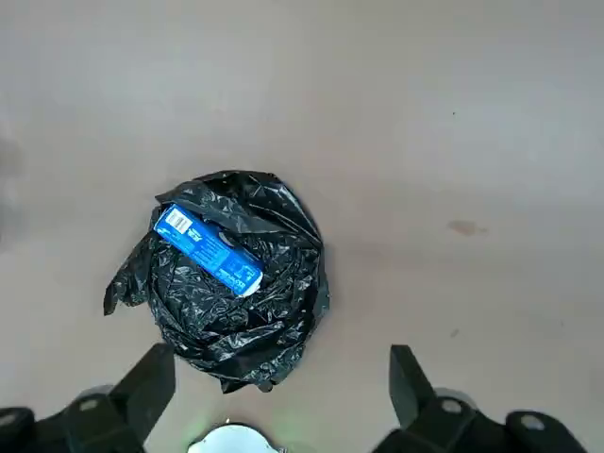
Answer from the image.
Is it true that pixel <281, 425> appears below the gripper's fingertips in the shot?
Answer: yes
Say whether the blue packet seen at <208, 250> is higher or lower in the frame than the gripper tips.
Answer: higher
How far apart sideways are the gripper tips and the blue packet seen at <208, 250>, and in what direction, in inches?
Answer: 5.8in to the left
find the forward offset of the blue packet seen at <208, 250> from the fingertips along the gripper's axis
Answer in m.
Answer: 0.415m
